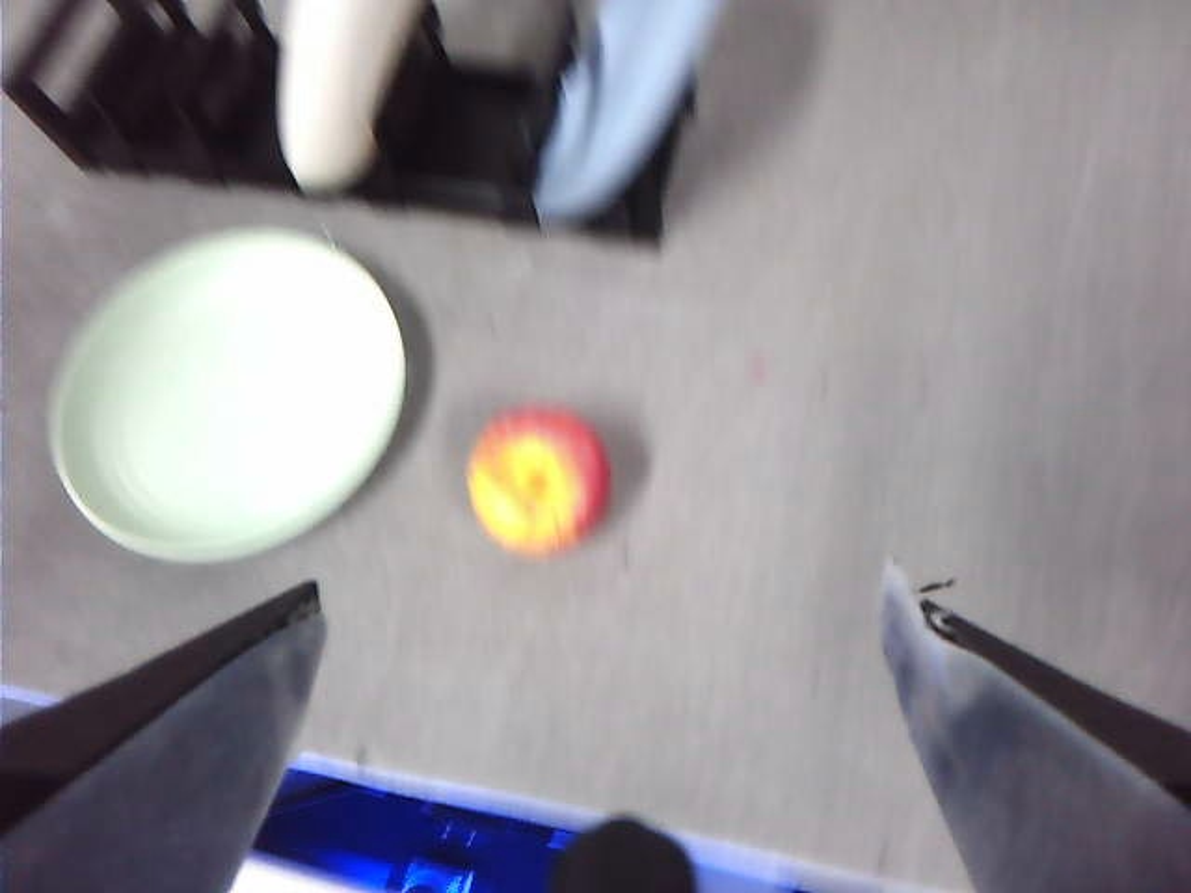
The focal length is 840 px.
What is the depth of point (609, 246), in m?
0.511
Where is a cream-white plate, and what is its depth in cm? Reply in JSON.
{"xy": [226, 400], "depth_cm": 48.9}
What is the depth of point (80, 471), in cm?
45.9
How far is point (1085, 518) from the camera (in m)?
0.428
